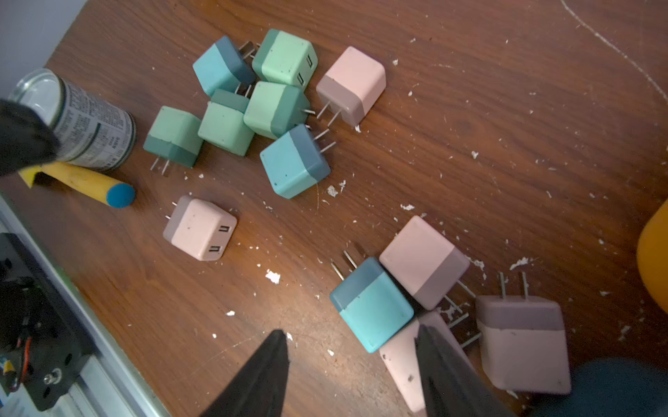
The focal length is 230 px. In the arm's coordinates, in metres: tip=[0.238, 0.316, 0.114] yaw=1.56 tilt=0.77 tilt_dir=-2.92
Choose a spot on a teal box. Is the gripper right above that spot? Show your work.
Teal box: pixel (372, 306)
Where the gripper would land: (367, 319)
Offset right in the image ≈ 0.004 m
Offset up in the image ≈ 0.008 m
Image right, in the arm's axes = (cos(yaw), sin(yaw)) = (cos(1.56), sin(1.56)) = (0.011, 1.000)
Image up, in the arm's axes = (-sin(yaw), cos(yaw)) = (-1.000, 0.011)
Move = offset right × image right + offset up × image up = 0.004 × (0.011, 1.000) + 0.008 × (-1.000, 0.011) = (-0.008, 0.004) m
Target = tip + move = (0.238, 0.316) + (-0.008, 0.004) = (0.230, 0.320) m
Distance to move = √((-0.008)² + 0.004²) = 0.009 m
Lined up (within 0.02 m)? 0.009 < 0.02, so yes
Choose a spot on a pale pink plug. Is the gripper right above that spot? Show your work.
Pale pink plug: pixel (200, 226)
Where the gripper would land: (367, 319)
Offset right in the image ≈ -0.148 m
Offset up in the image ≈ 0.065 m
Image right, in the arm's axes = (cos(yaw), sin(yaw)) = (cos(1.56), sin(1.56)) = (0.011, 1.000)
Image up, in the arm's axes = (-sin(yaw), cos(yaw)) = (-1.000, 0.011)
Move = offset right × image right + offset up × image up = -0.148 × (0.011, 1.000) + 0.065 × (-1.000, 0.011) = (-0.067, -0.147) m
Target = tip + move = (0.238, 0.316) + (-0.067, -0.147) = (0.171, 0.169) m
Distance to move = √((-0.067)² + (-0.147)²) = 0.162 m
Lined up (within 0.02 m)? 0.162 ≥ 0.02, so no
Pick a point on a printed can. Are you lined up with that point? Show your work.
Printed can: pixel (94, 129)
Where the gripper would land: (367, 319)
Offset right in the image ≈ -0.277 m
Offset up in the image ≈ 0.160 m
Image right, in the arm's axes = (cos(yaw), sin(yaw)) = (cos(1.56), sin(1.56)) = (0.011, 1.000)
Image up, in the arm's axes = (-sin(yaw), cos(yaw)) = (-1.000, 0.011)
Move = offset right × image right + offset up × image up = -0.277 × (0.011, 1.000) + 0.160 × (-1.000, 0.011) = (-0.163, -0.275) m
Target = tip + move = (0.238, 0.316) + (-0.163, -0.275) = (0.075, 0.041) m
Distance to move = √((-0.163)² + (-0.275)²) = 0.320 m
Lined up (within 0.02 m)? 0.320 ≥ 0.02, so no
